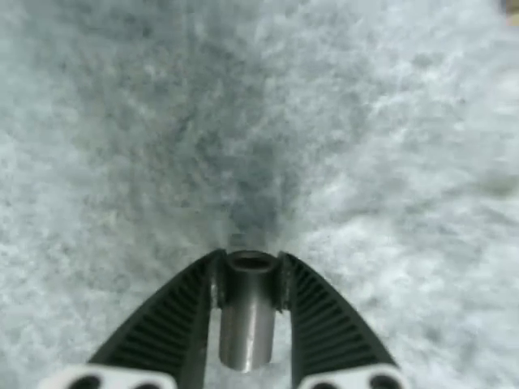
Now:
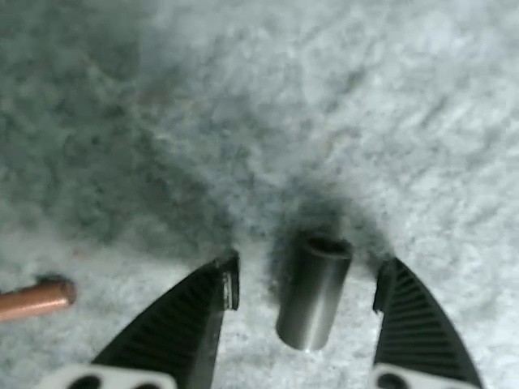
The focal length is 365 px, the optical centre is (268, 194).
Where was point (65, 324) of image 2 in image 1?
out of view
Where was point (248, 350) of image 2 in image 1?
out of view
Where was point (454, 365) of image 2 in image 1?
on the gripper
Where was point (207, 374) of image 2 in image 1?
on the gripper
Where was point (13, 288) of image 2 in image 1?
out of view
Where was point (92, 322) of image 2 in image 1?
out of view
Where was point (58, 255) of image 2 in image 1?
out of view
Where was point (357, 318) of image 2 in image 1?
out of view
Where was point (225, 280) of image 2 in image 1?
on the gripper
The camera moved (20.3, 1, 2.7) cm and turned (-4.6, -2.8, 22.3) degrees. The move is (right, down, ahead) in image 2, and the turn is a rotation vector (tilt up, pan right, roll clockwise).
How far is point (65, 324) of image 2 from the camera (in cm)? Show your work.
In image 1: out of view, so can't triangulate
Depth by eye ≈ 12.9 cm
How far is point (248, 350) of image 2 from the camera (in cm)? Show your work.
In image 1: out of view, so can't triangulate
Depth by eye ≈ 13.2 cm
